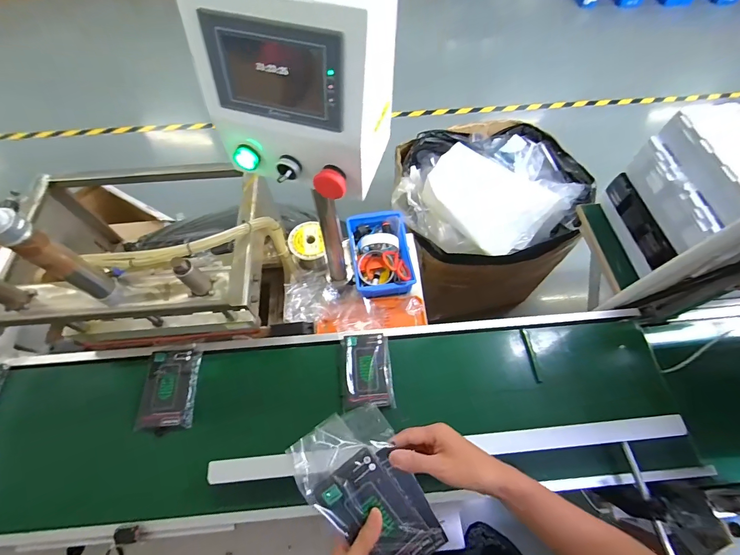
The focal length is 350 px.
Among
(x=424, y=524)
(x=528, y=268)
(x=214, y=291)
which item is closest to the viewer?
(x=424, y=524)

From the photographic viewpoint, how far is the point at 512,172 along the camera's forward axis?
109.3 cm

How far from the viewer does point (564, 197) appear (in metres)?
1.067

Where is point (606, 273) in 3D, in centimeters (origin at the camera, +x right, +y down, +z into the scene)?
(56.7, -1.1, 83.2)

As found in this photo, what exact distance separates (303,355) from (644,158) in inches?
32.11

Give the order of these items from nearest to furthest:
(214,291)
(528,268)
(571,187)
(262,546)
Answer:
(214,291) < (262,546) < (571,187) < (528,268)

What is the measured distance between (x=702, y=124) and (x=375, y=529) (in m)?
0.961

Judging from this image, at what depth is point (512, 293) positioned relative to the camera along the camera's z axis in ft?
4.836

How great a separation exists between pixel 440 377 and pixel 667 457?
0.596m

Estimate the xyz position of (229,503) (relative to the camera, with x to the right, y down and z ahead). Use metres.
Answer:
(-0.220, 0.354, 0.545)

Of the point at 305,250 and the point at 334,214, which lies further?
the point at 305,250

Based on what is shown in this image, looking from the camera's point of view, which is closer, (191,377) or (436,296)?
(191,377)

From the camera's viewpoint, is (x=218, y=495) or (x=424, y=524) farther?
(x=218, y=495)

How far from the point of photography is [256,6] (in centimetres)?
30.3

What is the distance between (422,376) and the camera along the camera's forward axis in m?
1.198

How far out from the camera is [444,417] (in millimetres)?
1151

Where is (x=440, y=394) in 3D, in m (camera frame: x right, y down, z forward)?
(0.238, 0.392, 1.168)

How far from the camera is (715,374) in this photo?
701 millimetres

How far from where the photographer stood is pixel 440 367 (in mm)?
1164

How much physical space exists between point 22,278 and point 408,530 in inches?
25.97

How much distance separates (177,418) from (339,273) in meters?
0.396

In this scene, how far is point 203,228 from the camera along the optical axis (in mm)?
849

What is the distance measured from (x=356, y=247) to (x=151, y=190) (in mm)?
1320
